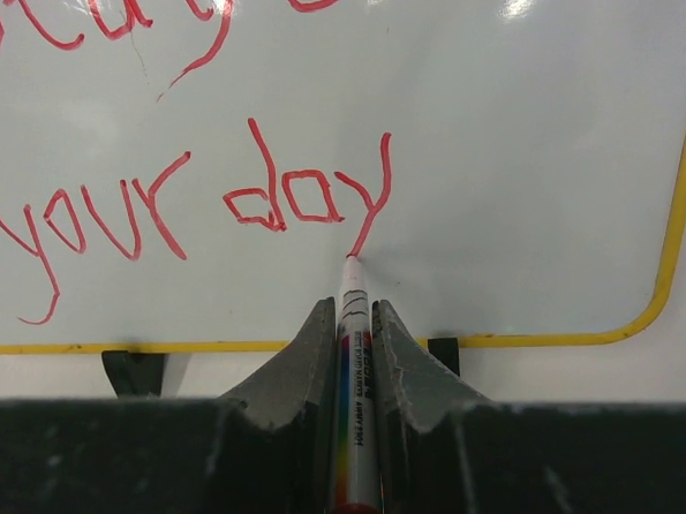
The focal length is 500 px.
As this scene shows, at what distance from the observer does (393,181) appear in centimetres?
18.7

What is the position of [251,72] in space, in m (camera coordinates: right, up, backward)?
(-0.032, 0.065, -0.174)

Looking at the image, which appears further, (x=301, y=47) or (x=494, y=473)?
(x=301, y=47)

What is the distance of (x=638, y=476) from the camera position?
1.18 inches

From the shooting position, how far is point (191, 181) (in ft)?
0.657

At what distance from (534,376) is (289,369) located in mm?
180

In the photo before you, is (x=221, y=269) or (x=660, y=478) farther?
(x=221, y=269)

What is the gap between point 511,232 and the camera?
0.623 feet

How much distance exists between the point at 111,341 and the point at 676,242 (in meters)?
0.258

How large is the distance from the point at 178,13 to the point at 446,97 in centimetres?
9.5

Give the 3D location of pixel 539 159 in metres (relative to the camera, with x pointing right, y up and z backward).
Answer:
(0.070, 0.035, -0.174)

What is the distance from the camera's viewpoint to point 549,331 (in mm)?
211

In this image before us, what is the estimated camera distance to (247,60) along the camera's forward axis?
172 mm

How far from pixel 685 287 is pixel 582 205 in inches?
4.16

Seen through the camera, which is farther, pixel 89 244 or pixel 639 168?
pixel 89 244

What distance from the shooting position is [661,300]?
0.198 meters

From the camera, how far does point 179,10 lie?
6.59 inches
